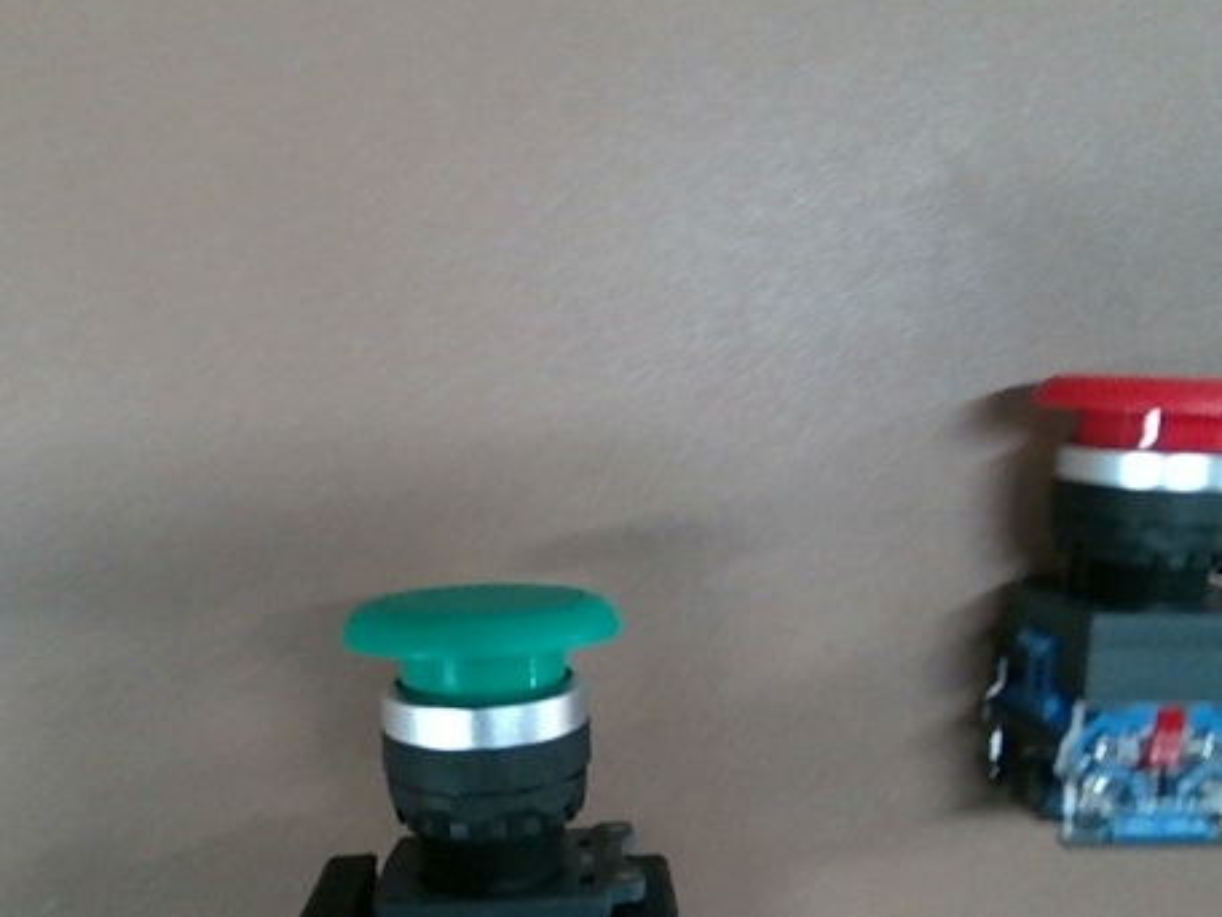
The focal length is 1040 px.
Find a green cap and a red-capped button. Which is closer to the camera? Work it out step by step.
Green cap: pixel (478, 647), depth ≈ 13.2 cm
Red-capped button: pixel (1167, 414), depth ≈ 16.5 cm
Depths: 13.2 < 16.5
Closer to the camera: green cap
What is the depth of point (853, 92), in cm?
18.1
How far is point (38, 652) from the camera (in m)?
0.186
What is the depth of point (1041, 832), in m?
0.200
